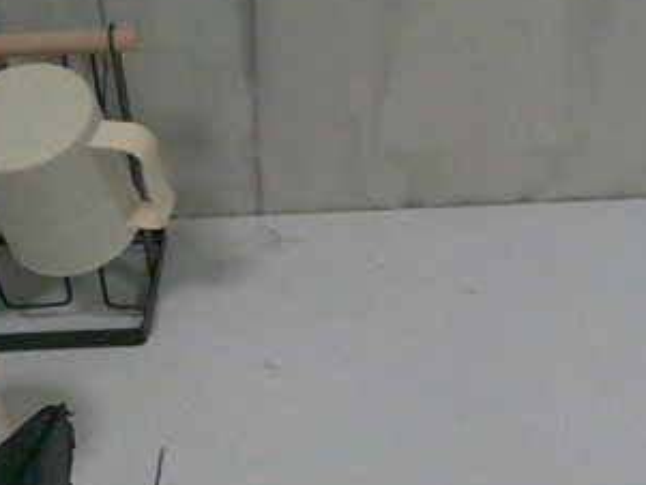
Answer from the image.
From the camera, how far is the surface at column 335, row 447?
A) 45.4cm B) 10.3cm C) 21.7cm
A)
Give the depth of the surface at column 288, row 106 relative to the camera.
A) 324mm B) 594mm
B)
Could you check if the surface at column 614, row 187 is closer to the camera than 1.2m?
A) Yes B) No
A)
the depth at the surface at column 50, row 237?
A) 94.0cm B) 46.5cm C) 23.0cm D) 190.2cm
B)
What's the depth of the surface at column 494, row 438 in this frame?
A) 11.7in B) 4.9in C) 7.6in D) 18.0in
D)
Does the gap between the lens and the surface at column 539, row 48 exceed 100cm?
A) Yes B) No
B)
